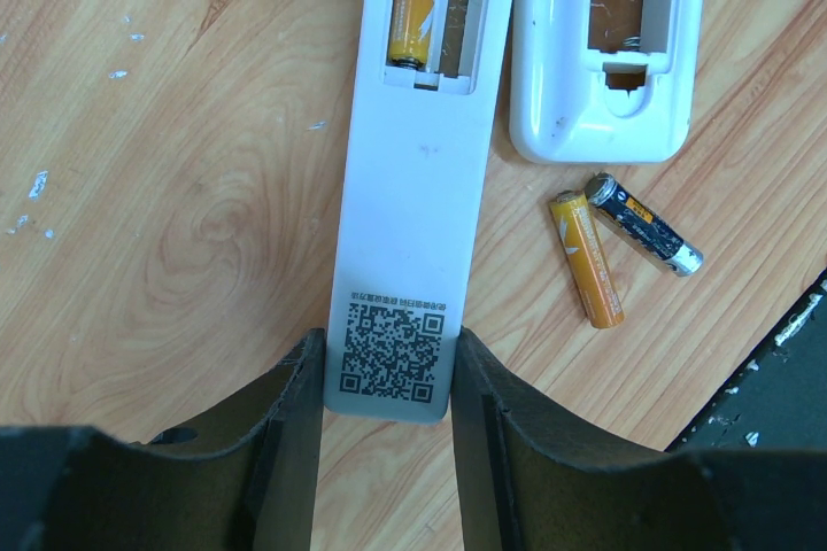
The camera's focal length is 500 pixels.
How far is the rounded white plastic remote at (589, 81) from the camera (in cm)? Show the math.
True size ~ 4.9 cm
Opposite edges: (511, 80), (693, 83)
Size in the image = sqrt((693 - 511)**2 + (83 - 80)**2) = 182 px
Depth = focal length * true size / size in the image = 500 * 4.9 / 182 = 13.5 cm
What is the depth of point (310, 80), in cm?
13.8
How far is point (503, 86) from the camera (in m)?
0.144
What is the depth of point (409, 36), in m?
0.114
